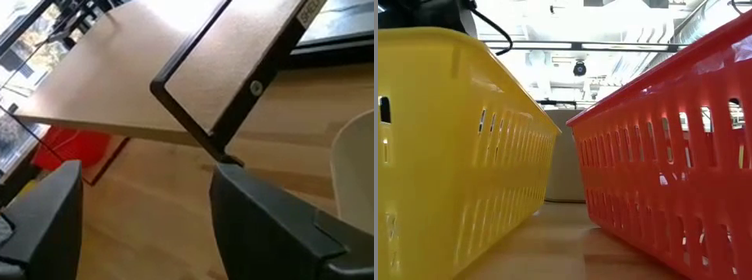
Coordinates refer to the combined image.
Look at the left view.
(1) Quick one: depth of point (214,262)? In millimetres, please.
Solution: 356 millimetres
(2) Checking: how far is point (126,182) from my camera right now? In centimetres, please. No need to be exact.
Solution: 53 centimetres
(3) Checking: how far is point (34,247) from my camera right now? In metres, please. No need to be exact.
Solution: 0.06 metres
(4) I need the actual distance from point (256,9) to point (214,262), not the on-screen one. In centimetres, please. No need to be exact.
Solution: 20 centimetres
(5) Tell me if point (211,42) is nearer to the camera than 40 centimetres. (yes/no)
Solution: Yes
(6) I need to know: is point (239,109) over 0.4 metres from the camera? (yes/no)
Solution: No
